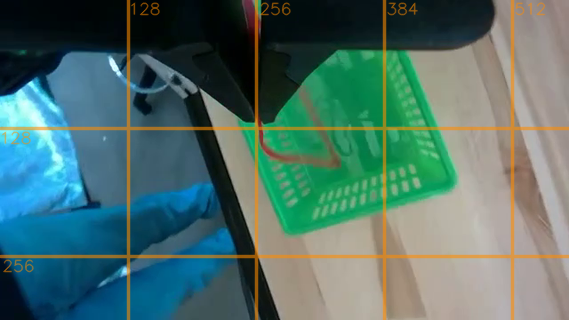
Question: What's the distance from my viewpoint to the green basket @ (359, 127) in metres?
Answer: Roughly 0.226 m

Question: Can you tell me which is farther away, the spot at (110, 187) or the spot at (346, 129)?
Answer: The spot at (110, 187)

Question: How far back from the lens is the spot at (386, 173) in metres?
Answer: Roughly 0.217 m

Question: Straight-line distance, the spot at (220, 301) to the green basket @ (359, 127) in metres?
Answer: Roughly 1.340 m

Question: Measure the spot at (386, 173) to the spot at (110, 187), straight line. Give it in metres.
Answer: Roughly 1.666 m

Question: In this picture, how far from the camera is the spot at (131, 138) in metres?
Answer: Roughly 1.432 m

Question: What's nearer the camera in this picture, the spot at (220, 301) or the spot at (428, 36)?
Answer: The spot at (428, 36)

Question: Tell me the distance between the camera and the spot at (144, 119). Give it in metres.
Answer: Roughly 1.382 m

